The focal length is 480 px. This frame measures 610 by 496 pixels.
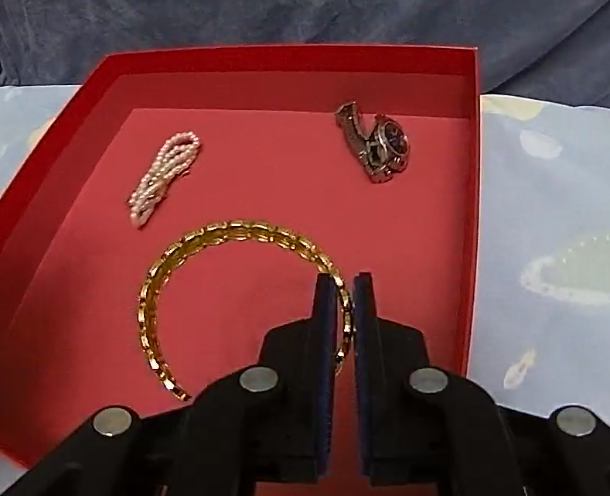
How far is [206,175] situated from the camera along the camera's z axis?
0.889 ft

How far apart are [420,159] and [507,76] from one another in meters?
0.493

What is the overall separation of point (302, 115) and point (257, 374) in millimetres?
219

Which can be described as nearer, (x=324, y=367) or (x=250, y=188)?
(x=324, y=367)

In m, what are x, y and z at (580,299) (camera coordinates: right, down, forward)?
(0.119, 0.027, 0.183)

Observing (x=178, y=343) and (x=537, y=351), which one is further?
(x=178, y=343)

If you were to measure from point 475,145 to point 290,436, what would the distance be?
15.5cm

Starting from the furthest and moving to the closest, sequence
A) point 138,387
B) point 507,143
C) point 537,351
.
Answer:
1. point 507,143
2. point 138,387
3. point 537,351

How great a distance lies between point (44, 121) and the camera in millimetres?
343

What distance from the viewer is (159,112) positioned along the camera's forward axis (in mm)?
312

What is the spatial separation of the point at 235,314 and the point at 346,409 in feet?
0.224

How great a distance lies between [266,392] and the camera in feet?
0.275

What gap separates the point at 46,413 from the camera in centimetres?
20.6

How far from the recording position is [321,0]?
664 mm

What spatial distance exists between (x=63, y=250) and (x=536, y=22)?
2.110ft

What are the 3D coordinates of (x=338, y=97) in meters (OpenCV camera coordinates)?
(0.019, -0.087, 0.266)

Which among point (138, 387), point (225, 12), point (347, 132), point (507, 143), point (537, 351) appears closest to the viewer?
point (537, 351)

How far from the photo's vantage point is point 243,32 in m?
0.752

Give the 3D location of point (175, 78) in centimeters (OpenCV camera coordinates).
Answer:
(-8.6, -10.7, 28.8)

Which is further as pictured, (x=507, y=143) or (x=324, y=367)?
(x=507, y=143)

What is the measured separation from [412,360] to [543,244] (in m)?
0.142

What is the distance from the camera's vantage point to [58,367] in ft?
0.720

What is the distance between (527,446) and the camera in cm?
6.5
